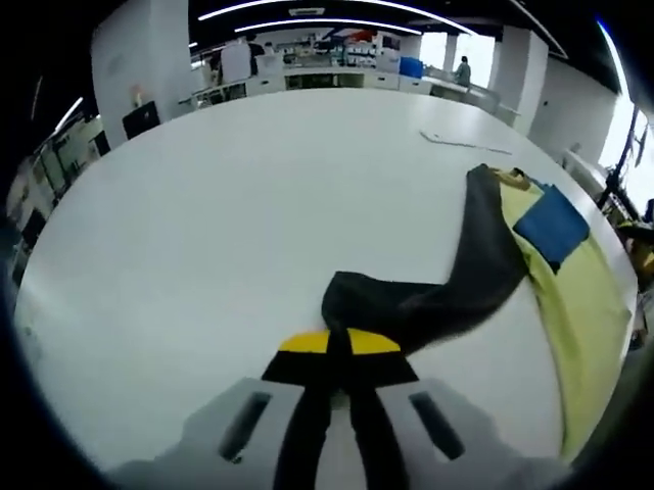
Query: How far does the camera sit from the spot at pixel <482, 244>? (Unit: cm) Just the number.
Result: 17.9
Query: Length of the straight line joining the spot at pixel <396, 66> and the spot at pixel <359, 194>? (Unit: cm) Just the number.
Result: 284.0
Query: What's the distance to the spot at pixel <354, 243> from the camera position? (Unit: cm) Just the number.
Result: 19.0
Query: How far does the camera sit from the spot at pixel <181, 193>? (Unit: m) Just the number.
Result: 0.246
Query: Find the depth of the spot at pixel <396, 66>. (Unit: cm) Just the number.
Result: 198.1
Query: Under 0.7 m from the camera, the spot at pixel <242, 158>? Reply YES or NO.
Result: YES.
